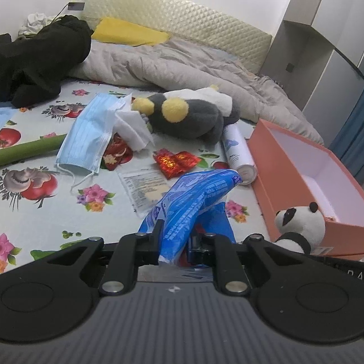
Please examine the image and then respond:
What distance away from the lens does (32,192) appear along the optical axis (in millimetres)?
265

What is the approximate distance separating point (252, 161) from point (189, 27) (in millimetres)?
1747

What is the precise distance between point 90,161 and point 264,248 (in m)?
0.319

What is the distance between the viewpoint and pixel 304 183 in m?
0.305

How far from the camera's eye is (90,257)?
7.7 centimetres

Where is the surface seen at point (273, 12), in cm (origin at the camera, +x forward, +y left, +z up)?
(145.3, -96.1, 171.3)

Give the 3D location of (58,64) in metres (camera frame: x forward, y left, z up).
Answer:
(0.457, 0.354, 0.338)

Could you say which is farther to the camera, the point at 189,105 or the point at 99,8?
the point at 99,8

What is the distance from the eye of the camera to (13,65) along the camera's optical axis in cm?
35.0

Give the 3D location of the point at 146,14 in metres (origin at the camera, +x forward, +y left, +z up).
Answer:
(1.410, 0.304, 1.489)

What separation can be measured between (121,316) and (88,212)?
26.5 cm

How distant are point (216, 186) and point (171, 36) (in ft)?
6.381

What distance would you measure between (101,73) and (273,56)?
193.9cm

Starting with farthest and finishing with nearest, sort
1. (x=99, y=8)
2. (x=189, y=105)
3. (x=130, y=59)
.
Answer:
(x=99, y=8), (x=130, y=59), (x=189, y=105)

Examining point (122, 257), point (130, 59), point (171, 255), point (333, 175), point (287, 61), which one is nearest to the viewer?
point (122, 257)

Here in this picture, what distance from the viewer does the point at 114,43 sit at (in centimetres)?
130.9

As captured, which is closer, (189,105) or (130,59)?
(189,105)

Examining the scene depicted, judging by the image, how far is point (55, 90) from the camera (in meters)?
0.465

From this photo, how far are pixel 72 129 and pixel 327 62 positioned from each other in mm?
2163

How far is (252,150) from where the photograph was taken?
0.506 m

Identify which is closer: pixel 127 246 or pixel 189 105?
pixel 127 246

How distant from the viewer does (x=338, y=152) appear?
78.57 inches

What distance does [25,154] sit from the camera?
0.295m
